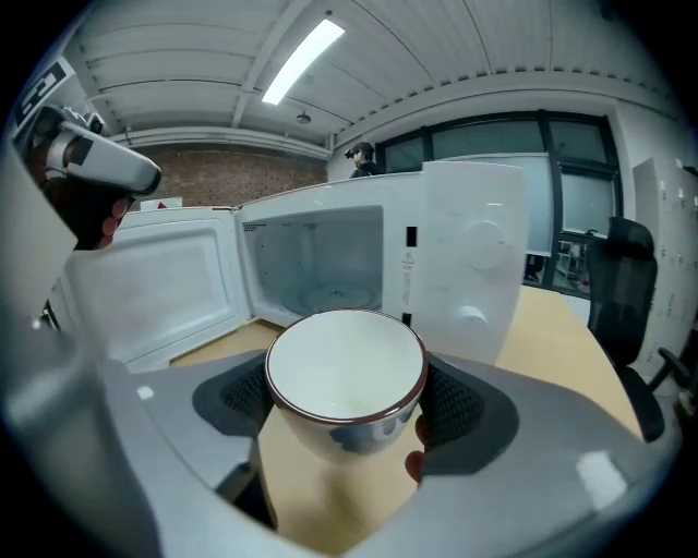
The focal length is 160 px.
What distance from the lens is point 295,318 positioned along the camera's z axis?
0.29 metres

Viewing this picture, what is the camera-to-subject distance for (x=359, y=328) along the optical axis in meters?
0.09

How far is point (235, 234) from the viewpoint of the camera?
0.935ft

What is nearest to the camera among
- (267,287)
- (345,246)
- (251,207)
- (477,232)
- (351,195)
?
(477,232)

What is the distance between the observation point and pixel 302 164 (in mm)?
2771

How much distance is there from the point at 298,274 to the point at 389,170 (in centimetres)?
289.2

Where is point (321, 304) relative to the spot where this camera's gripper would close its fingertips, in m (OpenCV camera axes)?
(-0.054, 0.006, 0.234)

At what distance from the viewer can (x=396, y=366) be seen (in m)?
0.07

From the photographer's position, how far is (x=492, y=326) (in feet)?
0.41

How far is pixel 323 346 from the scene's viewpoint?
7.9 centimetres

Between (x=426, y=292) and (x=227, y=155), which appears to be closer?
(x=426, y=292)

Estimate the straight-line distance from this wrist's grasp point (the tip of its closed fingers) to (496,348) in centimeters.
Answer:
15.7

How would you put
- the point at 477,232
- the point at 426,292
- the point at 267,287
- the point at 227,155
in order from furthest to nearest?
the point at 227,155, the point at 267,287, the point at 426,292, the point at 477,232

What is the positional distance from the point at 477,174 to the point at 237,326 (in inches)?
17.60

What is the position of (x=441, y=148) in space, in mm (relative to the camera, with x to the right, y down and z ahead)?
(1309, -1845, 1846)

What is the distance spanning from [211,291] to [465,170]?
0.42m

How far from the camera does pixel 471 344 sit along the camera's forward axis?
0.451ft

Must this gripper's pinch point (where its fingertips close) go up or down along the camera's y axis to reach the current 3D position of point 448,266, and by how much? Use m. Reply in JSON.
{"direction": "up", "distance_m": 0.062}

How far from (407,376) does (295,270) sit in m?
0.43

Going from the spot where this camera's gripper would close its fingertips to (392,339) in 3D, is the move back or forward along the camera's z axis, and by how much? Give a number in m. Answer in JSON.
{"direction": "back", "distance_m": 0.027}

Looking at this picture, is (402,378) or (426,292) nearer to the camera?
(402,378)

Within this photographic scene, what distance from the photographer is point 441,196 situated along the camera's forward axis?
0.13 metres

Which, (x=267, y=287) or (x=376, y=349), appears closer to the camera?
(x=376, y=349)

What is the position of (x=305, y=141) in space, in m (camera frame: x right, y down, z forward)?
(-0.880, -2.690, 2.672)

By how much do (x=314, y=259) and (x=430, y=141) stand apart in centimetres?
272.0

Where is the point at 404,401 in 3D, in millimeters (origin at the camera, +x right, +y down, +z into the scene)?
(21, 49, 53)

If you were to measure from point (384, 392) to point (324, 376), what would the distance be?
0.03m
